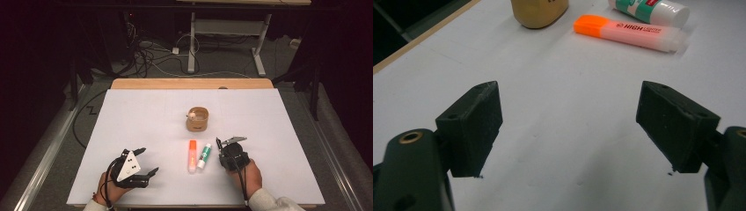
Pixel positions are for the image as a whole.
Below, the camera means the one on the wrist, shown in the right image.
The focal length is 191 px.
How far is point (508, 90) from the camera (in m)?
0.206
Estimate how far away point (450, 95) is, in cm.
22.7
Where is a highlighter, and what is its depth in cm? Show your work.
Location: (630, 33)
Edge pixels: (573, 24), (684, 42)
Size in the image = √((684 − 573)² + (42 − 24)²) = 112 px
Physical size ≈ 12.0 cm
Depth = focal length × physical size ÷ size in the image = 191 × 12.0 ÷ 112 = 20.5 cm
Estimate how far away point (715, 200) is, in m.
0.064
